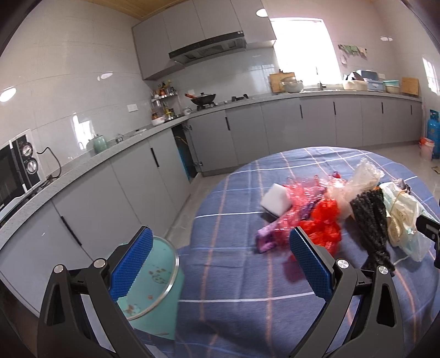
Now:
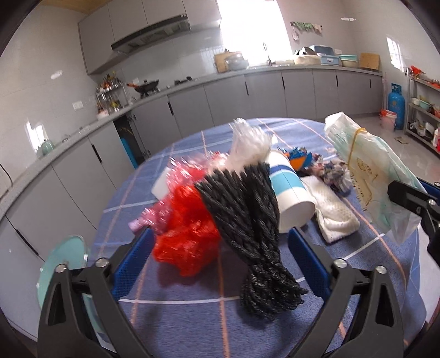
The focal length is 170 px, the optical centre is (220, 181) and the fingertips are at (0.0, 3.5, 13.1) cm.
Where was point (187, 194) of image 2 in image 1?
[329, 206]
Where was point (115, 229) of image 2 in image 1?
[222, 234]
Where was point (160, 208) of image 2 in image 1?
[291, 217]
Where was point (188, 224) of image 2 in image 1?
[323, 229]
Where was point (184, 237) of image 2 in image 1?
[321, 239]
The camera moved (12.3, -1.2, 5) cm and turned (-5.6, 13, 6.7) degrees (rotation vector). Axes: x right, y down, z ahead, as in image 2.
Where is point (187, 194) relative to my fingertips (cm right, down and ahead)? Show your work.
Same point in image 1: (329, 206)
Lens distortion: too large to triangulate
Estimated depth ≈ 15.3 cm
Right of the camera = (x - centre x) × depth / focal length = (187 - 220) × 15.3 / 170 = -3.0 cm
Down from the camera = (y - centre y) × depth / focal length = (194 - 181) × 15.3 / 170 = 1.2 cm
From the fingertips = (right, down, depth) - fingertips = (-3.0, 1.2, 15.3) - (0.0, 3.5, 13.1) = (-3.0, -2.3, 2.2) cm
Would closing now pinch that exact spot? no
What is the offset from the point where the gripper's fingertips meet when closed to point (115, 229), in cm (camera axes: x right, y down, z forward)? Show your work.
Same point in image 1: (222, 234)
Lens distortion: too large to triangulate
Estimated depth ≈ 23.6 cm
Right of the camera ≈ -17.4 cm
Down from the camera ≈ 7.9 cm
From the fingertips = (right, down, depth) - fingertips = (-17.4, 7.9, 23.6) - (0.0, 3.5, 13.1) = (-17.4, 4.4, 10.5) cm
Would closing now pinch that exact spot? no
